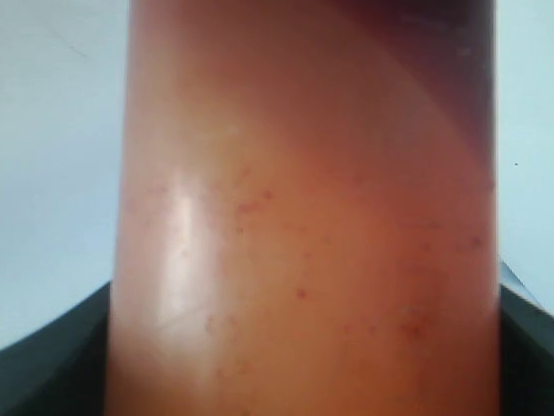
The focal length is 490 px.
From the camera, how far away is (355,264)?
6.9 centimetres

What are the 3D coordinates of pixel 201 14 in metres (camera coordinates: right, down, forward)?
(-0.011, -0.029, 0.072)

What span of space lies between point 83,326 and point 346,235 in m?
0.047

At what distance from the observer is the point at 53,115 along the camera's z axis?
12.43 inches

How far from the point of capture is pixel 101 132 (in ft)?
1.082

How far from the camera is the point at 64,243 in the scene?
0.328 m

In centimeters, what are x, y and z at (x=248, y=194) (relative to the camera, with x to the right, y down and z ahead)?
(-0.4, -0.2, 7.0)

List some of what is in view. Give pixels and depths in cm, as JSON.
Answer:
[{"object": "bottle", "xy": [303, 214], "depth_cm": 6.9}]

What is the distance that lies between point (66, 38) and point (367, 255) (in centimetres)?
30.6

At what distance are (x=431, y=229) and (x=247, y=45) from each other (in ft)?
0.125

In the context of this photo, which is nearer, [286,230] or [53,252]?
[286,230]

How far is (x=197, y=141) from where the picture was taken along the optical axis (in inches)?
2.82

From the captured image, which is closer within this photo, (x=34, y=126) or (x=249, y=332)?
(x=249, y=332)

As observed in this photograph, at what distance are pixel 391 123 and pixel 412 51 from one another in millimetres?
11

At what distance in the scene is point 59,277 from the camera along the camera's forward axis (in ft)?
1.080

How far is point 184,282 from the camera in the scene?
2.82 inches

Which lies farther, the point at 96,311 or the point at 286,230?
the point at 96,311

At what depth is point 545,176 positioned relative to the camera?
387mm
